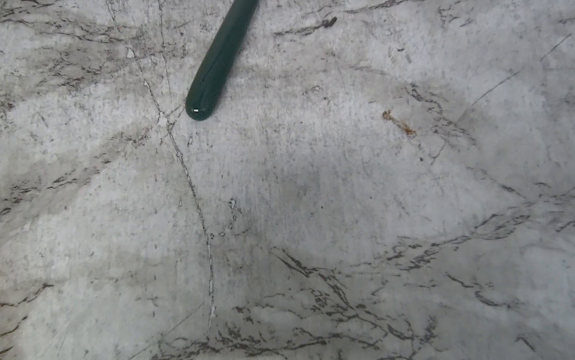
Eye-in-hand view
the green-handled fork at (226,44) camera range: 18.1 cm
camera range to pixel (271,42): 19.4 cm
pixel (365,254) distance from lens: 16.4 cm
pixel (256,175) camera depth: 17.1 cm
